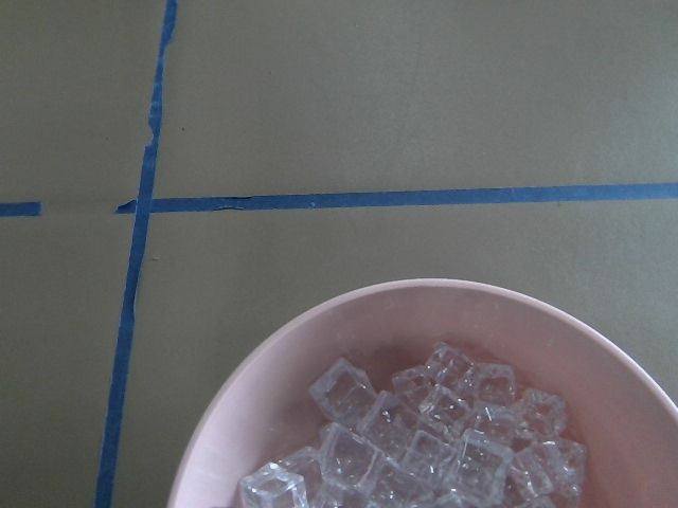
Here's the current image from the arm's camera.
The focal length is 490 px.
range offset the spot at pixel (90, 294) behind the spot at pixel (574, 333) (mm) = 118
